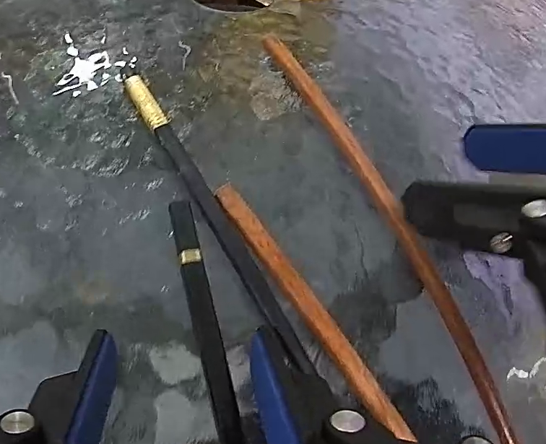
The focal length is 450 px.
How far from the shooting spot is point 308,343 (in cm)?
13.5

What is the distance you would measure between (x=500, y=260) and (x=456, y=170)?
4.4 cm

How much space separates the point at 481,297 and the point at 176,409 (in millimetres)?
116

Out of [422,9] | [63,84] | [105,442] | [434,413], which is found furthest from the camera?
[422,9]

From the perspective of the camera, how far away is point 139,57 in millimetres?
193

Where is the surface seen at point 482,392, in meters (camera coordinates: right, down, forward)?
(0.075, 0.057, 0.134)

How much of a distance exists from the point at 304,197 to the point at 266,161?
0.069ft

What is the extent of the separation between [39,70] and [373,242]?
0.168m

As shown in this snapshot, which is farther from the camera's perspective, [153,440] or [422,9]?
[422,9]

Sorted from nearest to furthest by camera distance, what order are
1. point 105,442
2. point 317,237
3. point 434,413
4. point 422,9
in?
1. point 105,442
2. point 434,413
3. point 317,237
4. point 422,9

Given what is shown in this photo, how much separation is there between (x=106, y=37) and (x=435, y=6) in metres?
0.218

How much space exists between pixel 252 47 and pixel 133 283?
13.3 centimetres

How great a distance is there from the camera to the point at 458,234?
0.119 meters

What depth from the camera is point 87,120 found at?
0.169 m

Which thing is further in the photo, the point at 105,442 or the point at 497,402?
the point at 497,402

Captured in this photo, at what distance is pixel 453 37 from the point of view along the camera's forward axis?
249 mm

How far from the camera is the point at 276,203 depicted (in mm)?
161

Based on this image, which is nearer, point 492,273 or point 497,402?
point 497,402

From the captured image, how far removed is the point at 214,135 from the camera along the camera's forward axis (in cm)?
17.3

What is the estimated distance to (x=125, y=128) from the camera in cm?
16.9

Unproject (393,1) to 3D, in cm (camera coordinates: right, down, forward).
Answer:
(8.5, -14.2, 26.0)

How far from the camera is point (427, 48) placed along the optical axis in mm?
235

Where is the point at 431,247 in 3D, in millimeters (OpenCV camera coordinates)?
(61, 10, 162)
